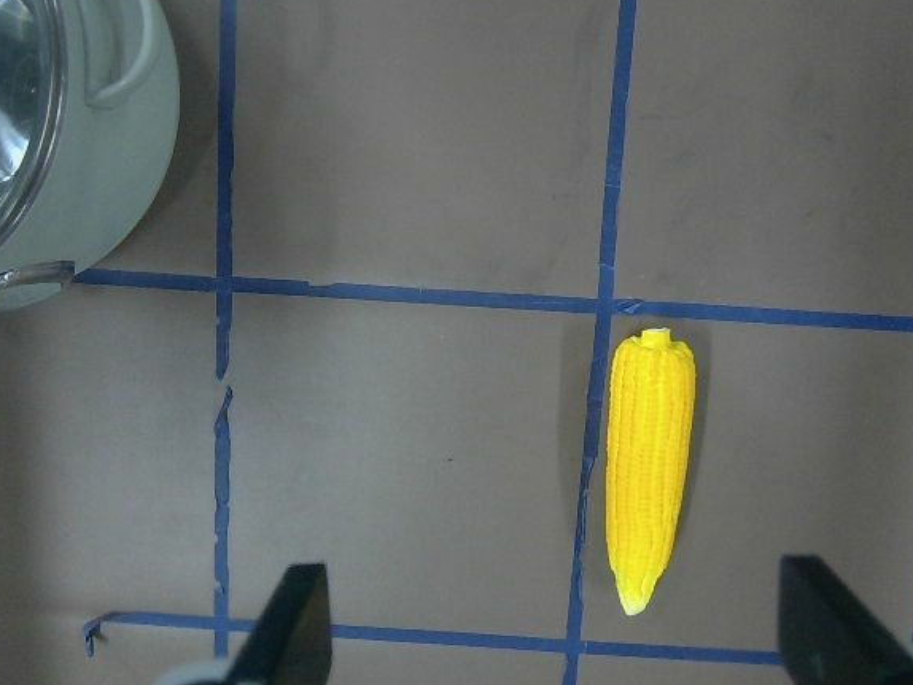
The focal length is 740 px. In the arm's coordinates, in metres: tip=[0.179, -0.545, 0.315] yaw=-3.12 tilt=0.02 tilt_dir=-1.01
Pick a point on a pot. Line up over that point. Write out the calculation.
Pot: at (80, 61)
Going straight down, the gripper lands at: (522, 357)
Gap right in the picture ≈ -0.196 m
Gap up in the picture ≈ 0.157 m
Picture right, in the arm's axes = (cos(yaw), sin(yaw)) = (cos(-3.12), sin(-3.12)) = (-1.000, -0.022)
Picture up, in the arm's axes = (-sin(yaw), cos(yaw)) = (0.022, -1.000)
Move = gap right * picture right + gap up * picture up = -0.196 * (-1.000, -0.022) + 0.157 * (0.022, -1.000) = (0.199, -0.153) m
New position = tip + move = (0.179, -0.545) + (0.199, -0.153) = (0.378, -0.698) m
Length of the move = sqrt(0.199^2 + (-0.153)^2) = 0.251 m
Lined up to begin with (within 0.02 m)? 0.251 >= 0.02, so no
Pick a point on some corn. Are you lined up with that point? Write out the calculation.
Corn: at (652, 367)
Going straight down, the gripper lands at: (522, 357)
Gap right in the picture ≈ 0.075 m
Gap up in the picture ≈ -0.001 m
Picture right, in the arm's axes = (cos(yaw), sin(yaw)) = (cos(-3.12), sin(-3.12)) = (-1.000, -0.022)
Picture up, in the arm's axes = (-sin(yaw), cos(yaw)) = (0.022, -1.000)
Move = gap right * picture right + gap up * picture up = 0.075 * (-1.000, -0.022) + (-0.001) * (0.022, -1.000) = (-0.075, -0.001) m
New position = tip + move = (0.179, -0.545) + (-0.075, -0.001) = (0.104, -0.546) m
Length of the move = sqrt((-0.075)^2 + (-0.001)^2) = 0.075 m
Lined up (within 0.02 m)? 0.075 >= 0.02, so no
